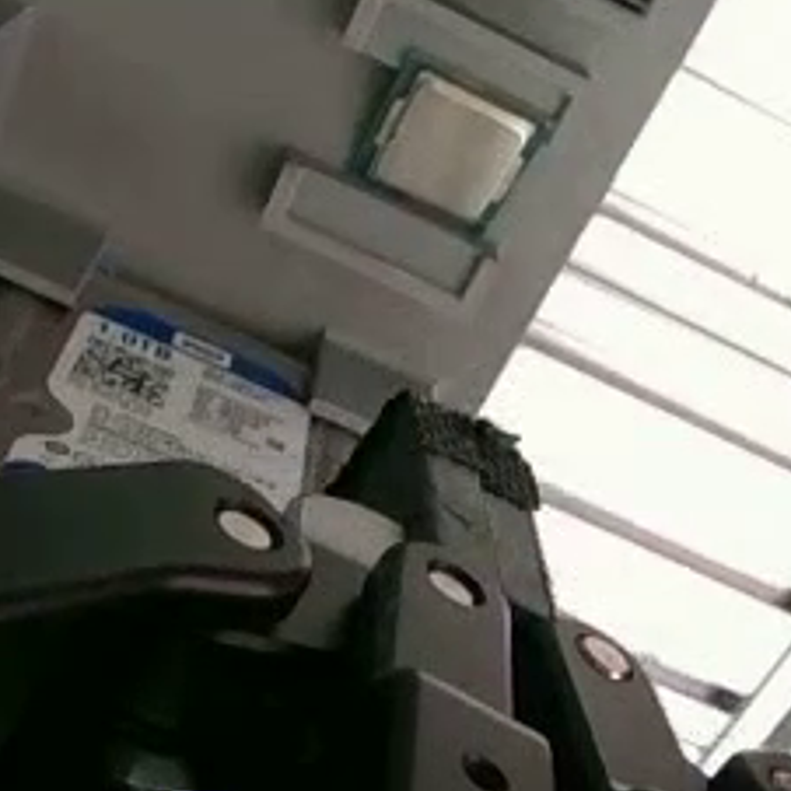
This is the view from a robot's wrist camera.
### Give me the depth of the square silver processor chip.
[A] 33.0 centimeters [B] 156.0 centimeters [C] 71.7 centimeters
A

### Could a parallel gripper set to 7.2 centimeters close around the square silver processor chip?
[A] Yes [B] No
A

